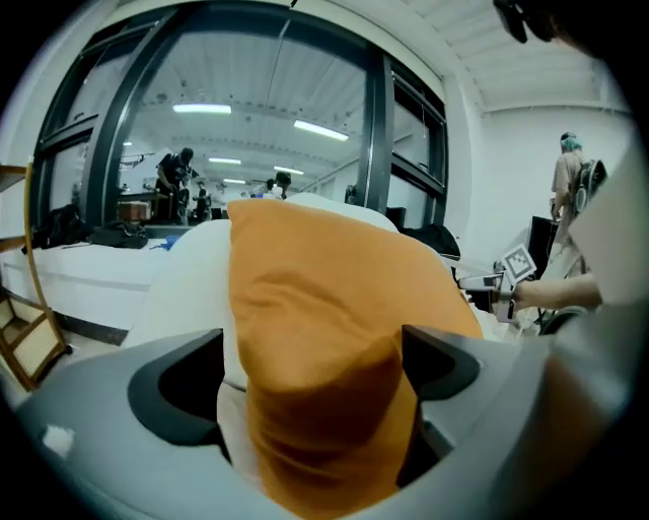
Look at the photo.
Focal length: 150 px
Q: Depth-wise, which is further back, the spot at (452, 167) or the spot at (215, 159)?
A: the spot at (215, 159)
Q: From the camera's point of view, is the spot at (405, 173) more than 70 centimetres away? Write 1 for yes and 0 for no.
A: 1
Q: Depth reading at the spot at (278, 136) in cm? Round it.
A: approximately 336 centimetres
